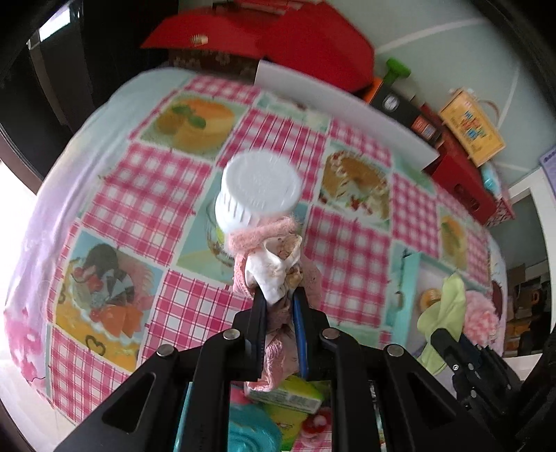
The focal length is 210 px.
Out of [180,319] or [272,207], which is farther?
[180,319]

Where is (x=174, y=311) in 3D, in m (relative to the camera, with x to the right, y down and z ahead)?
(-0.097, 0.068, 0.176)

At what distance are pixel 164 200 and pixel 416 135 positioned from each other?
452 millimetres

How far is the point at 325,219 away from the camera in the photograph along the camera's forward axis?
0.809ft

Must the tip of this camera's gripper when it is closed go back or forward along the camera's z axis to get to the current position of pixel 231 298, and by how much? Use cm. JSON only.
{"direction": "forward", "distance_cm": 6.4}

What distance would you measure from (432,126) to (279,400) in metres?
0.502

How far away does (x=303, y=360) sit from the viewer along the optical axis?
0.069m

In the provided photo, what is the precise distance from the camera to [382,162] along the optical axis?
11.94 inches

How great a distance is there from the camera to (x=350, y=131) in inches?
12.05

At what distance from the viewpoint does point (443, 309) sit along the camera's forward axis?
136 mm

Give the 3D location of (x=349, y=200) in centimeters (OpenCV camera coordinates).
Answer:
(9.5, -5.0, 26.3)

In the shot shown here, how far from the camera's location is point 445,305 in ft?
0.443

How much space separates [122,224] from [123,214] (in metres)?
0.011

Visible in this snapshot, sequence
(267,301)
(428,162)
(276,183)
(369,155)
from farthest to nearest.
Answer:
(428,162) > (369,155) > (276,183) > (267,301)

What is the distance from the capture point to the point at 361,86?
0.284m

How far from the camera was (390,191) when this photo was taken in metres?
0.290

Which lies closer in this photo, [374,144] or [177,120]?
[177,120]

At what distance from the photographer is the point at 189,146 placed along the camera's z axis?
0.748 ft

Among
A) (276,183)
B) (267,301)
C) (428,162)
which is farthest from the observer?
(428,162)

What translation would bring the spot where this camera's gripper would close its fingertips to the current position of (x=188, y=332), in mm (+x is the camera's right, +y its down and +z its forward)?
(-83, 53, 44)

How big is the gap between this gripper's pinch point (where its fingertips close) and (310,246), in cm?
11.1

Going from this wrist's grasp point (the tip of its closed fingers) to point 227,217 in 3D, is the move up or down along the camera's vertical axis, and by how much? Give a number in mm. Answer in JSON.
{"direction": "up", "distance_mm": 49}

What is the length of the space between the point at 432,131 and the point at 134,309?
55.8cm

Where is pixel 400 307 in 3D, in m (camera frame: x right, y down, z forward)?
(0.155, 0.086, 0.228)

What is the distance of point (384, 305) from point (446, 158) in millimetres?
402

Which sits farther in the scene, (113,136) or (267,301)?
(113,136)

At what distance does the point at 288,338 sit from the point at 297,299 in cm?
2.5
